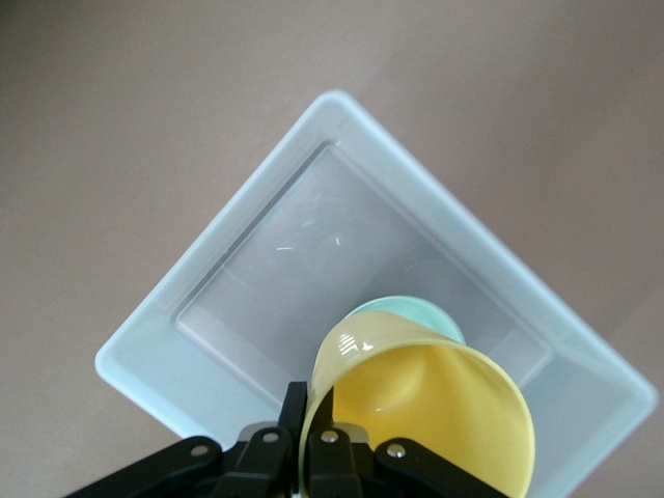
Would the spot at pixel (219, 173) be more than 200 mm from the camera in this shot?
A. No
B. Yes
B
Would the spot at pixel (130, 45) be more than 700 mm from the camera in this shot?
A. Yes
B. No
B
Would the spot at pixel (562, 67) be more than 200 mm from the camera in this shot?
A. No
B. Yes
B
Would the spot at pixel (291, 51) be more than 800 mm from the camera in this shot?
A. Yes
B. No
B
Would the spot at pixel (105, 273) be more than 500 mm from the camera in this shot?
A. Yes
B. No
B
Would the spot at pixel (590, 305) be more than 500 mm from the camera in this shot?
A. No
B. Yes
A
